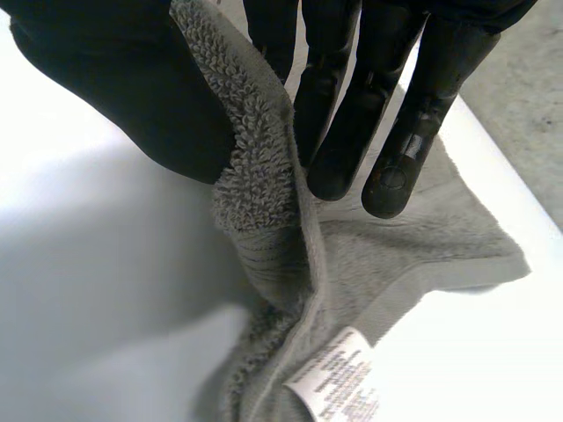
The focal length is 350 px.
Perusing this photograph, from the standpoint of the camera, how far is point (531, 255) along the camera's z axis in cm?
44.5

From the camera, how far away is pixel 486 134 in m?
0.60

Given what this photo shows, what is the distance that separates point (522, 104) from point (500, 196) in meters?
0.19

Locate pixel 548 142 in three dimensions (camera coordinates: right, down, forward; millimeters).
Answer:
(436, -105, 554)

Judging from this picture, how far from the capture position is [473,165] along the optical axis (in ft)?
1.65

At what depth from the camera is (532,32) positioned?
0.54 meters

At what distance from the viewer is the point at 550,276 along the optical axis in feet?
1.43

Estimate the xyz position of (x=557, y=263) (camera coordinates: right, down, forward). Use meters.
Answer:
(0.387, 0.077, 0.475)

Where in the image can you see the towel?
(265, 194)

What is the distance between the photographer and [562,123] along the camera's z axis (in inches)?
21.21

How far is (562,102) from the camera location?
21.03 inches

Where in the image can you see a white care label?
(339, 382)

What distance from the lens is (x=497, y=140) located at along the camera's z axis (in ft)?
1.97

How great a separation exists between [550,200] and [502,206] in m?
0.16

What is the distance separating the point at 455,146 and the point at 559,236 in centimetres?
23.3

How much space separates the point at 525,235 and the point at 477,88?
0.932 ft
